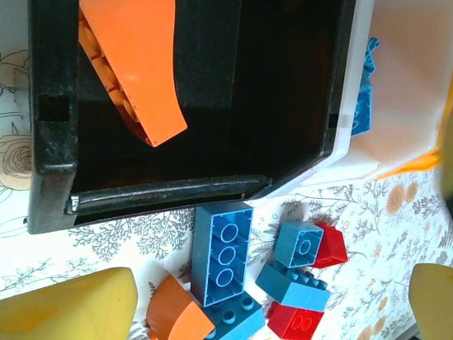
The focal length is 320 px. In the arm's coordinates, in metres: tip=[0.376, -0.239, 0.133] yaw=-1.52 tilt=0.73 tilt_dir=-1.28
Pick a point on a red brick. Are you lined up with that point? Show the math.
Red brick: at (294, 323)
Going straight down, the gripper lands at: (162, 201)
Offset right in the image ~ 0.109 m
Offset up in the image ~ -0.152 m
Image right, in the arm's axes = (cos(yaw), sin(yaw)) = (cos(-1.52), sin(-1.52)) = (0.051, -0.999)
Image up, in the arm's axes = (-sin(yaw), cos(yaw)) = (0.999, 0.051)
Move = offset right * image right + offset up * image up = 0.109 * (0.051, -0.999) + (-0.152) * (0.999, 0.051) = (-0.146, -0.117) m
Goal = tip + move = (0.376, -0.239) + (-0.146, -0.117) = (0.230, -0.356) m
Distance to move = sqrt((-0.146)**2 + (-0.117)**2) = 0.187 m
Lined up (within 0.02 m)? 0.187 >= 0.02, so no
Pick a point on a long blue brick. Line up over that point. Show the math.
Long blue brick: at (221, 252)
Going straight down, the gripper lands at: (162, 201)
Offset right in the image ~ 0.040 m
Offset up in the image ~ -0.053 m
Image right, in the arm's axes = (cos(yaw), sin(yaw)) = (cos(-1.52), sin(-1.52)) = (0.051, -0.999)
Image up, in the arm's axes = (-sin(yaw), cos(yaw)) = (0.999, 0.051)
Move = offset right * image right + offset up * image up = 0.040 * (0.051, -0.999) + (-0.053) * (0.999, 0.051) = (-0.051, -0.043) m
Goal = tip + move = (0.376, -0.239) + (-0.051, -0.043) = (0.325, -0.282) m
Distance to move = sqrt((-0.051)**2 + (-0.043)**2) = 0.067 m
Lined up to begin with (within 0.02 m)? 0.067 >= 0.02, so no
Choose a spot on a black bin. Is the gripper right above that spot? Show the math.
Black bin: at (49, 129)
Going straight down, the gripper lands at: (162, 201)
Offset right in the image ~ -0.042 m
Offset up in the image ~ 0.045 m
Image right, in the arm's axes = (cos(yaw), sin(yaw)) = (cos(-1.52), sin(-1.52)) = (0.051, -0.999)
Image up, in the arm's axes = (-sin(yaw), cos(yaw)) = (0.999, 0.051)
Move = offset right * image right + offset up * image up = -0.042 * (0.051, -0.999) + 0.045 * (0.999, 0.051) = (0.043, 0.044) m
Goal = tip + move = (0.376, -0.239) + (0.043, 0.044) = (0.419, -0.195) m
Distance to move = sqrt(0.043**2 + 0.044**2) = 0.062 m
Lined up (within 0.02 m)? 0.062 >= 0.02, so no
